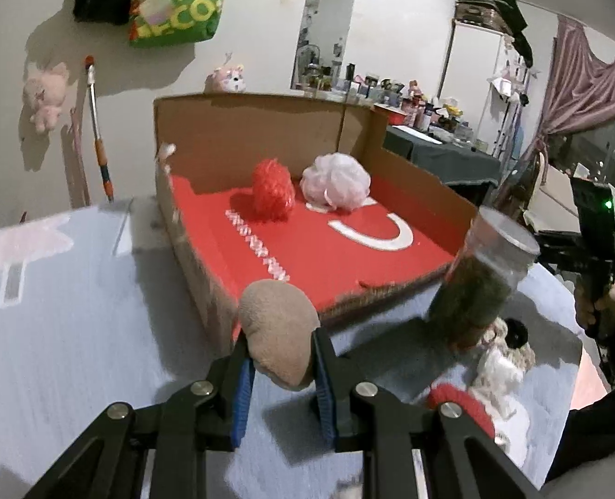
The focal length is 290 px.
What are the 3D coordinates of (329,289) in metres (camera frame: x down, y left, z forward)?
(0.036, -0.020, 0.256)

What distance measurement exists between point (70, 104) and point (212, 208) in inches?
37.94

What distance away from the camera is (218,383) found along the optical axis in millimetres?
76

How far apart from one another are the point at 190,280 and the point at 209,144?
0.207 metres

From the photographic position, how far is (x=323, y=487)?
4.76 inches

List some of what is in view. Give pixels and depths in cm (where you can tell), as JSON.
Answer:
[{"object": "tan plush toy", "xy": [277, 327], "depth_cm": 10.5}, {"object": "red mesh puff", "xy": [272, 190]}, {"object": "white puff", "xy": [336, 181], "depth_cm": 37.1}, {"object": "open red-lined cardboard box", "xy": [329, 248], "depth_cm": 31.0}]

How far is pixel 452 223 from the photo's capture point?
0.374m

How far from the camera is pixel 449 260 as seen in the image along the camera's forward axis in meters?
0.347

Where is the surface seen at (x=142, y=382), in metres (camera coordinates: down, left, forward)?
(0.087, 0.107, 0.148)

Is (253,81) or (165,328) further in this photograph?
(253,81)

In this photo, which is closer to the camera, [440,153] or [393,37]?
[440,153]

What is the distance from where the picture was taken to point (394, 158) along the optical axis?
43.9cm

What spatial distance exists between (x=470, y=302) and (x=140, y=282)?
10.52 inches

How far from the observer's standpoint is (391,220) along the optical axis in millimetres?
408

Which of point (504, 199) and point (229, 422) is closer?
point (229, 422)

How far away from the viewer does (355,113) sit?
424 millimetres

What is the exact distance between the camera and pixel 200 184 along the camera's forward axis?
35.2 cm

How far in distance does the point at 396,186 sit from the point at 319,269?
0.252 metres
